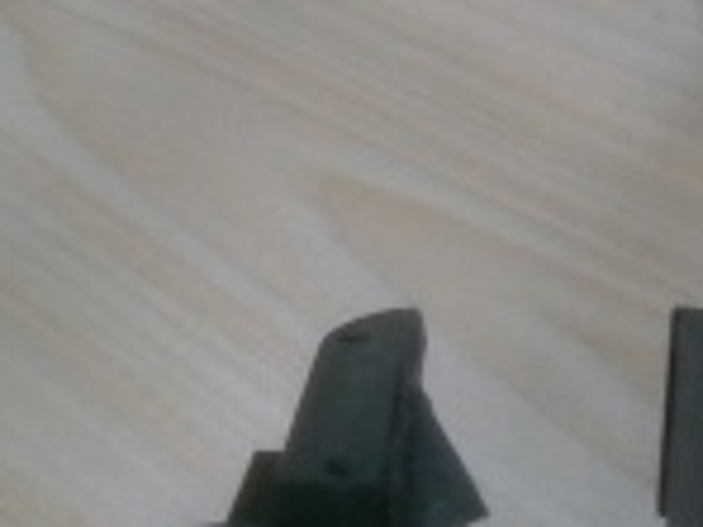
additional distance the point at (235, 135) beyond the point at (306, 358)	2.8 cm
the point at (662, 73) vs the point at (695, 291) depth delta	2.7 cm
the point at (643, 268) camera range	15.4 cm
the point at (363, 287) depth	15.8 cm
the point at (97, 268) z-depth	16.6 cm
